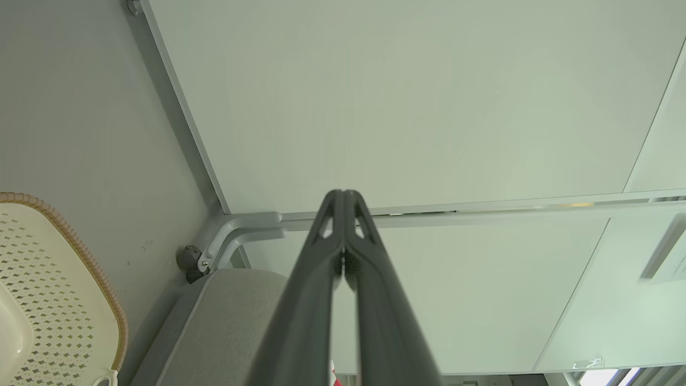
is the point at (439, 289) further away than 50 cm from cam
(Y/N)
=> Y
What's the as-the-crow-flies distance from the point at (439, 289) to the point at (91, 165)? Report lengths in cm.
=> About 107.9 cm.
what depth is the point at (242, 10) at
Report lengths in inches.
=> Somewhere near 23.9 in.
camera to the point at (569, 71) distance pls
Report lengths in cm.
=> The depth is 65.3 cm.
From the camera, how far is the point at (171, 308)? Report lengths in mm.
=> Its depth is about 750 mm.
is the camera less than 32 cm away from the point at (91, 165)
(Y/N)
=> N
